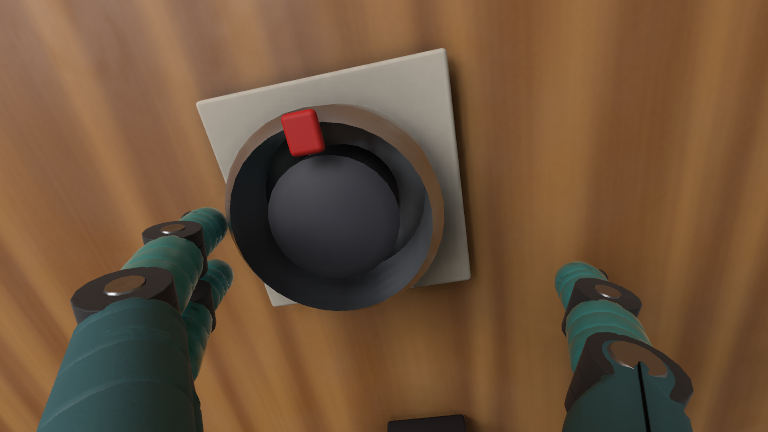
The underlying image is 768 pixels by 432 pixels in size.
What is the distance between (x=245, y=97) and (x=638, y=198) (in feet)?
0.636

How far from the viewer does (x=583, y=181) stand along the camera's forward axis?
0.155m

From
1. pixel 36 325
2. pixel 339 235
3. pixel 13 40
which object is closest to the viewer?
pixel 339 235

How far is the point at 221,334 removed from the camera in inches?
7.81

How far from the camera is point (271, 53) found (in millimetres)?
139

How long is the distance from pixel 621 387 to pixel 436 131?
10.5 cm

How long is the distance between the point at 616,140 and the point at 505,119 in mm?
54

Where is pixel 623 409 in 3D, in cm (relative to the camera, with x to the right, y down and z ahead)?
(4.5, 3.6, 5.8)

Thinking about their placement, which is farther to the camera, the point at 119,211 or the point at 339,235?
the point at 119,211

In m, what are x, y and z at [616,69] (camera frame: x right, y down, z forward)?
(0.102, -0.064, 0.136)

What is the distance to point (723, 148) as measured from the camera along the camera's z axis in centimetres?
14.6

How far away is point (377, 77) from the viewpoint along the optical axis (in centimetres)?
12.8

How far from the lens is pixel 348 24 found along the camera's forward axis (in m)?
0.134

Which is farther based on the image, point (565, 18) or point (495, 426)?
point (495, 426)

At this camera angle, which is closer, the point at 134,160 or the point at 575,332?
the point at 575,332

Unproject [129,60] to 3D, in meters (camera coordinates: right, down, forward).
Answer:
(-0.117, -0.071, 0.142)

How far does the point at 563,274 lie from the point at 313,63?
5.44 inches

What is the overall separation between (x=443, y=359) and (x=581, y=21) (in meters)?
0.192

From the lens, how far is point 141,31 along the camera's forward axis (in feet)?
0.452

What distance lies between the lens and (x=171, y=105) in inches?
5.86

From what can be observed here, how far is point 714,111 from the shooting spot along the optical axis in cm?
14.1

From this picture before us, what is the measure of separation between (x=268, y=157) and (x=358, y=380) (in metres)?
0.158

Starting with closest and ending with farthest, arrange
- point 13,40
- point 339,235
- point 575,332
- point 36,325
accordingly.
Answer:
point 575,332 → point 339,235 → point 13,40 → point 36,325
